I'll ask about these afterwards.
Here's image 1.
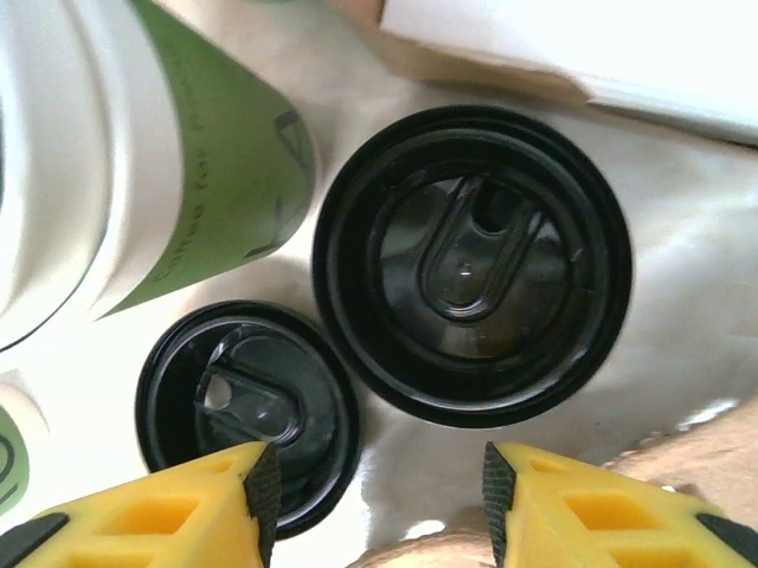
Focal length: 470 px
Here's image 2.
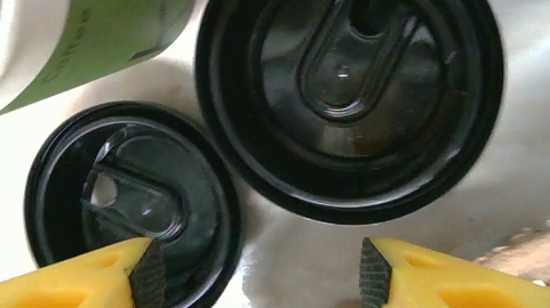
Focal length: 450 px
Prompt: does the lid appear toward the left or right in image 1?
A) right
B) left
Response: B)

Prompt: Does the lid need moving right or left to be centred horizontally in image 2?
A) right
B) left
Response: A)

